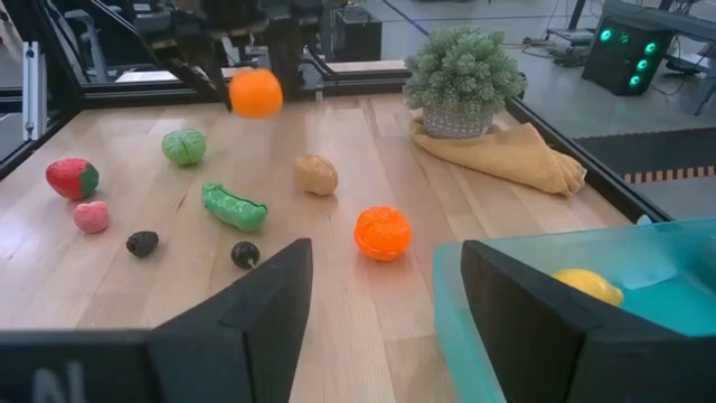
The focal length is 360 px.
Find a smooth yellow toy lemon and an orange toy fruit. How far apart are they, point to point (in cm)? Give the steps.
Smooth yellow toy lemon: at (600, 284), depth ~ 26.5 cm
Orange toy fruit: at (382, 233), depth ~ 32.1 cm
Difference in the image plane ~ 16.0 cm
Depth difference = 32.1 - 26.5 = 5.6 cm
Straight-line distance = sqrt(difference in the image plane**2 + depth difference**2) = sqrt(16.0**2 + 5.6**2) = 17.0 cm
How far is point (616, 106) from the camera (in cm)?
269.9
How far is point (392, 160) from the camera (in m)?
0.482
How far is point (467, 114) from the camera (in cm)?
44.1
